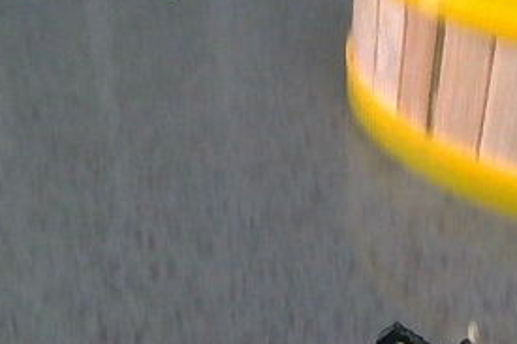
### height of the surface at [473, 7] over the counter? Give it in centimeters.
6cm.

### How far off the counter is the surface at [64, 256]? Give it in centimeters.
0cm.

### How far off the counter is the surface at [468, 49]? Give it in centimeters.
5cm.

